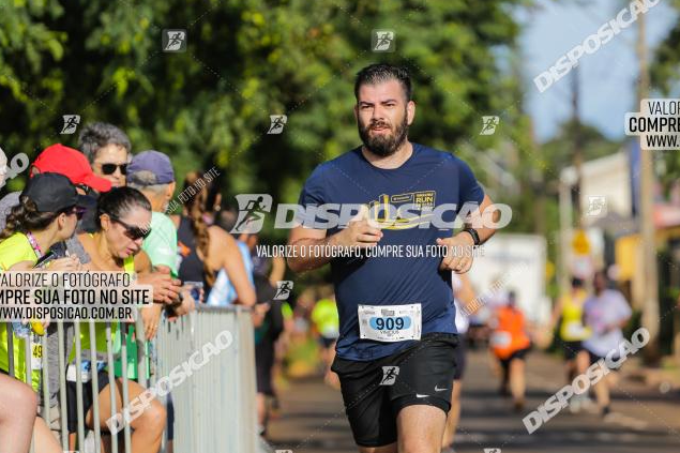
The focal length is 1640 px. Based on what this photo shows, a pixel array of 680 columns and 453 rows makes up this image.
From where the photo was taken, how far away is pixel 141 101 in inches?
560

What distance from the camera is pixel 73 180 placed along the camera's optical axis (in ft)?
25.3

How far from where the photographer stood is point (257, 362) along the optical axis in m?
14.5

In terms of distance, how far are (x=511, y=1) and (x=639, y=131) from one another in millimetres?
10987

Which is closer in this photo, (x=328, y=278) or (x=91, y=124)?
(x=91, y=124)

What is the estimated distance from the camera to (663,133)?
13065mm

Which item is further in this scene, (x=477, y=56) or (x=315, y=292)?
(x=315, y=292)

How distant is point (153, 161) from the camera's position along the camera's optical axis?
9.11 meters

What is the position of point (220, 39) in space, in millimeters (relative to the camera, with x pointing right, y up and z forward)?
(-1112, 1739, 15247)

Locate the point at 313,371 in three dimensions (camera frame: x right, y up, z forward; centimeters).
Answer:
(-64, -344, 3895)

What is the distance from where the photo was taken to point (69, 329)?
676 centimetres

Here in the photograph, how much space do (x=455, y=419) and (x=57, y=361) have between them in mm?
7805

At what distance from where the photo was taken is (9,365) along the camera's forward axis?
6.46 m

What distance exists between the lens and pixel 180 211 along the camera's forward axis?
13.7 meters

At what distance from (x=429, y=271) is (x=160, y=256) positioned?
2.19 m

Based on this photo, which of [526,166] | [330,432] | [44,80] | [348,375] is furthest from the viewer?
[526,166]

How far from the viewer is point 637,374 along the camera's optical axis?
2918 cm

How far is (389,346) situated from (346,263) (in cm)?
38

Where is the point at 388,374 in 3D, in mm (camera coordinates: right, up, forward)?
(194, -594, 6576)

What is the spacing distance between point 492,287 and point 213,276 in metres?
3.33

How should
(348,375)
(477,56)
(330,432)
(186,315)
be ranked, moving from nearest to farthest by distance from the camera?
(348,375) < (186,315) < (330,432) < (477,56)

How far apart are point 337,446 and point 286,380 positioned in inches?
671

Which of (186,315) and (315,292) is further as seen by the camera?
(315,292)
